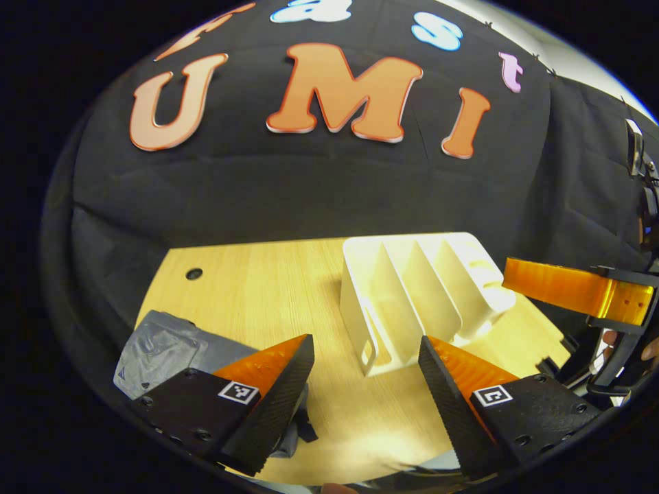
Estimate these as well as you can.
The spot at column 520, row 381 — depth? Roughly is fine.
~5 centimetres
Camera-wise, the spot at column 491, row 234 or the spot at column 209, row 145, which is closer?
the spot at column 209, row 145
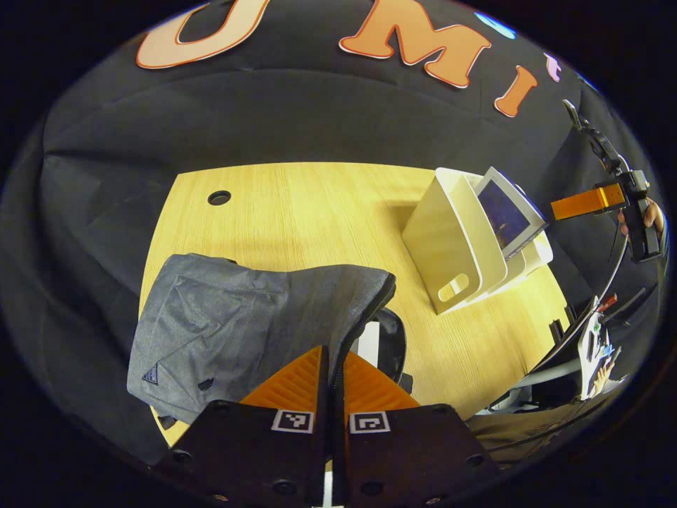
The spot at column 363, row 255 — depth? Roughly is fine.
~44 centimetres
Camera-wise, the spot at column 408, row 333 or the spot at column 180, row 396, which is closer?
the spot at column 180, row 396
